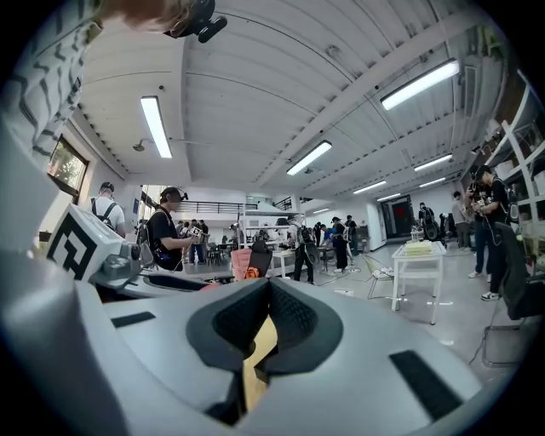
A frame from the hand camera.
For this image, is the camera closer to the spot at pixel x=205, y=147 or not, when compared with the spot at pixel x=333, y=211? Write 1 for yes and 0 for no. 1
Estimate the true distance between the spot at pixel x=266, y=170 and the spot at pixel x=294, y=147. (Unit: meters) 1.17 meters
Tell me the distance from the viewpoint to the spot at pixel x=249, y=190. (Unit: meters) 3.82 meters
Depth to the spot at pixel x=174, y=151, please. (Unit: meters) 2.07 meters
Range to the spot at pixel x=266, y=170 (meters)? 3.29 meters
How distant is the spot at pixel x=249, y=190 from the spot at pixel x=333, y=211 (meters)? 3.41 meters
